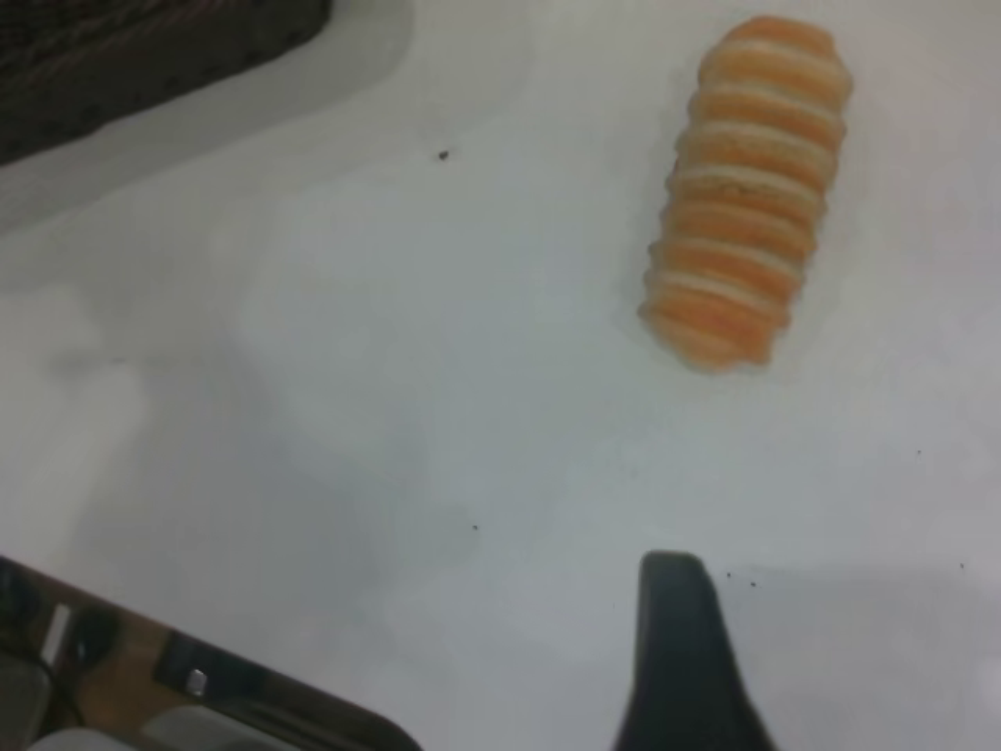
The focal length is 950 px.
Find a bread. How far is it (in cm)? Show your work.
Location: (751, 188)
Opposite edges: (670, 174), (825, 214)
Span in pixels = sqrt((825 - 670)**2 + (214 - 174)**2) = 160 px
True span ~ 6.3 cm
Depth = focal length * true span / span in pixels = 950 * 6.3 / 160 = 37.4 cm
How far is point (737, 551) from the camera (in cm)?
38.6
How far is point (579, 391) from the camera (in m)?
0.41
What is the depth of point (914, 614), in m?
0.37
